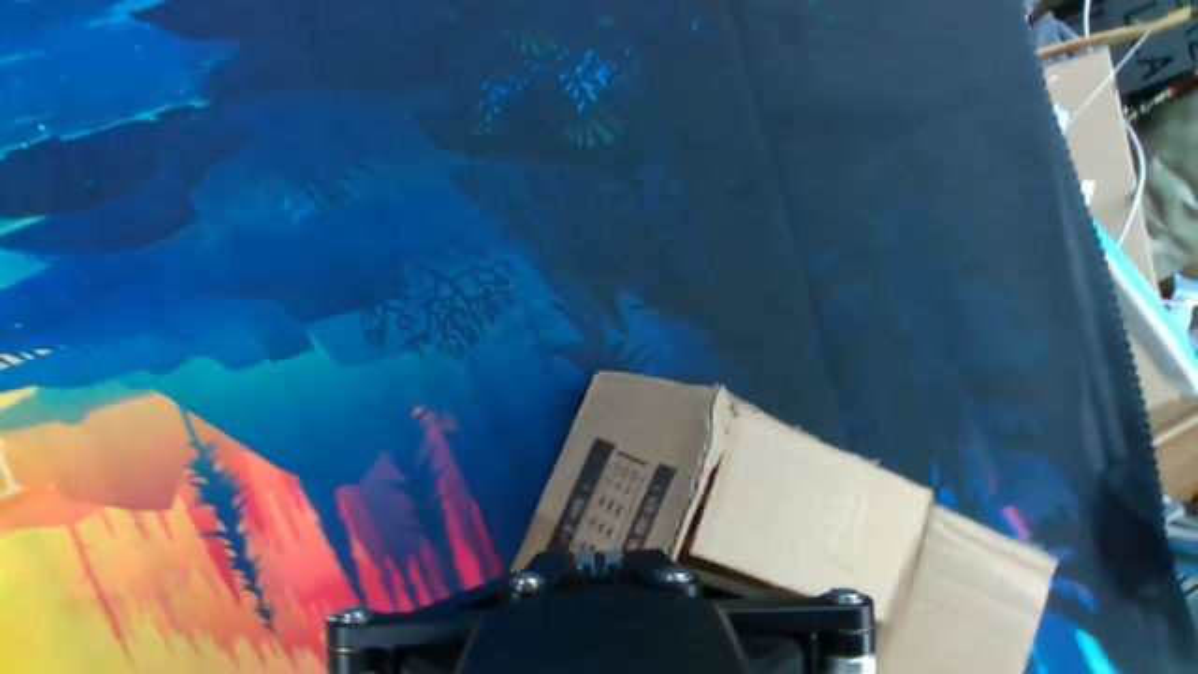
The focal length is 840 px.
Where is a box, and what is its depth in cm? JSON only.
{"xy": [687, 478], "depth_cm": 32.5}
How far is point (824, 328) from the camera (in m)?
0.50
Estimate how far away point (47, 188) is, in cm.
35.5
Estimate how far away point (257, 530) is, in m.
0.39
